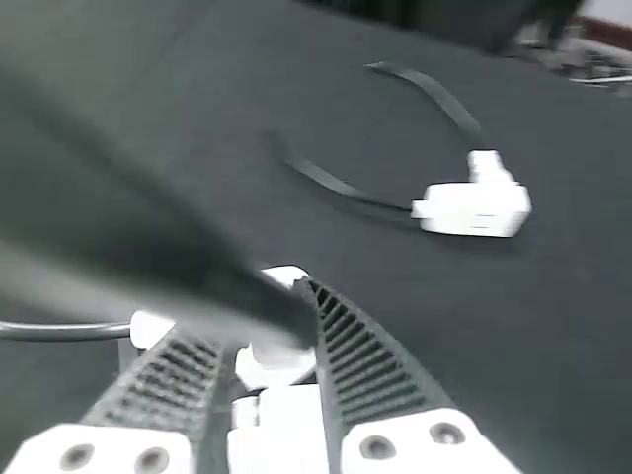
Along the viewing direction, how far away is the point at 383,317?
254 mm

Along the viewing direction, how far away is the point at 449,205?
283 mm

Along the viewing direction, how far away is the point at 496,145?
317 mm

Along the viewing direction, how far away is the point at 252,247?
281 mm

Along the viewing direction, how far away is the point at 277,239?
281 mm

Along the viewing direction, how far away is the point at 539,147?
315 mm

